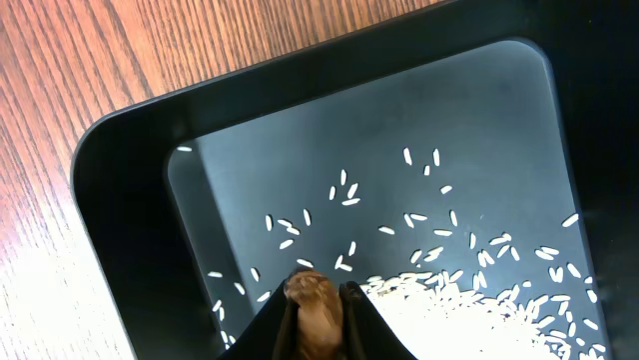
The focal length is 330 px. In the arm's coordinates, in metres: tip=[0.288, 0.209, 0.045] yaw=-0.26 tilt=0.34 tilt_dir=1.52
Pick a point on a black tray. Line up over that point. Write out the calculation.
Black tray: pixel (127, 145)
Where the gripper would land: (317, 296)
Error right in the picture ~ -0.077 m
Error up in the picture ~ 0.043 m
Picture right, in the arm's axes = (cos(yaw), sin(yaw)) = (cos(-0.26), sin(-0.26)) = (0.966, -0.257)
Picture up, in the arm's axes = (-sin(yaw), cos(yaw)) = (0.257, 0.966)
Move = error right * picture right + error up * picture up = -0.077 * (0.966, -0.257) + 0.043 * (0.257, 0.966) = (-0.063, 0.061) m
Target = tip + move = (0.288, 0.209) + (-0.063, 0.061) = (0.225, 0.270) m
Length of the move = sqrt((-0.063)**2 + 0.061**2) = 0.088 m
Lined up before moving (within 0.02 m)? 0.088 >= 0.02, so no
